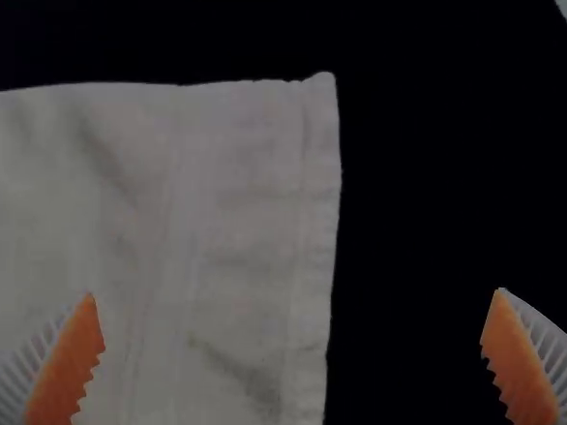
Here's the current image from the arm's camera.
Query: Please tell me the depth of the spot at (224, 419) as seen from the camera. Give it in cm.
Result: Roughly 21.0 centimeters
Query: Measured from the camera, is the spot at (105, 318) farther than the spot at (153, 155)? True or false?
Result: False
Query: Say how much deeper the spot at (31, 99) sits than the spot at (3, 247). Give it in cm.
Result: Roughly 4.0 centimeters
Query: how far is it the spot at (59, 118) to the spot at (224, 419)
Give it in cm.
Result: Roughly 19.5 centimeters
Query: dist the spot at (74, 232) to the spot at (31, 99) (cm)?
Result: Roughly 10.3 centimeters
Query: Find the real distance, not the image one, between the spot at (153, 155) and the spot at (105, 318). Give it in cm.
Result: Roughly 9.0 centimeters
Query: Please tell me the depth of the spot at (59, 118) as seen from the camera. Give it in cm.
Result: Roughly 28.7 centimeters
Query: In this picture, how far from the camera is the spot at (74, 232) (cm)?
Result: Roughly 25.7 centimeters
